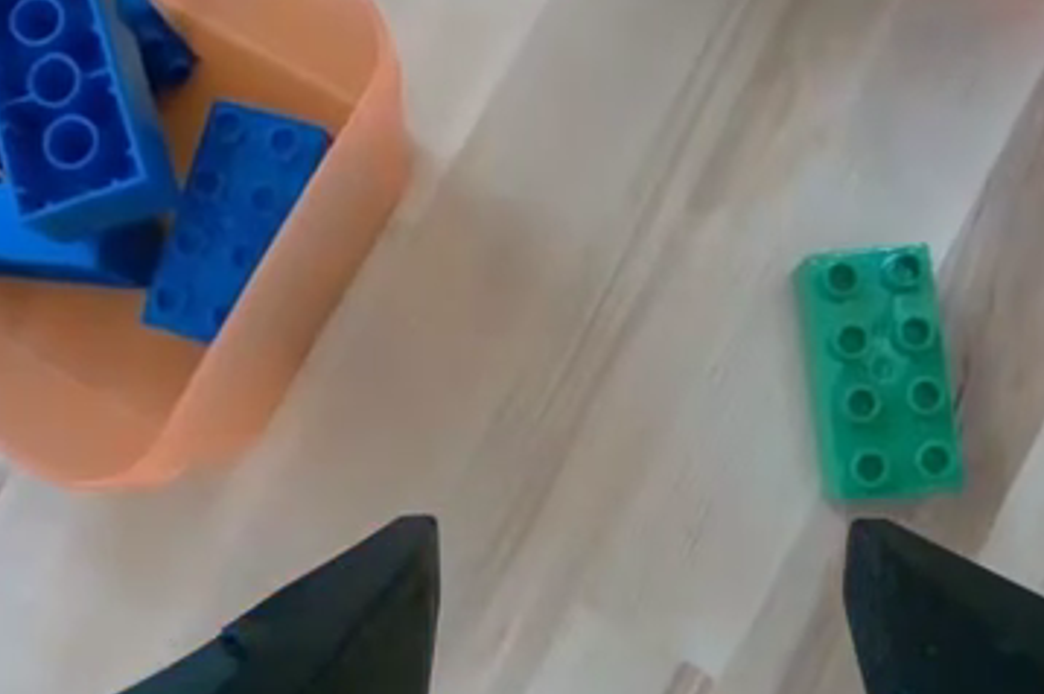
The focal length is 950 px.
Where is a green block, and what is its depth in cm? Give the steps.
Pixel: (867, 290)
Endpoints: (861, 251), (896, 497)
Span in pixels = √((896 − 861)² + (497 − 251)²) = 248 px
Real span ≈ 6.2 cm
Depth = focal length × real span / span in pixels = 950 × 6.2 / 248 = 23.8 cm
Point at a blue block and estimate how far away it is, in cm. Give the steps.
Pixel: (258, 150)
Endpoints: (198, 338), (274, 114)
Span in pixels = √((274 − 198)² + (338 − 114)²) = 237 px
Real span ≈ 6.2 cm
Depth = focal length × real span / span in pixels = 950 × 6.2 / 237 = 24.9 cm
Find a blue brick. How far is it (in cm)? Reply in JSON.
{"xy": [83, 147], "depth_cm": 22.5}
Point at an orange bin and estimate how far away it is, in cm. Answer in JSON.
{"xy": [115, 403], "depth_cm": 26.6}
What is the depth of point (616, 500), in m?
0.258
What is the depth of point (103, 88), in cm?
22.4
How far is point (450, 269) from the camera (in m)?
0.266
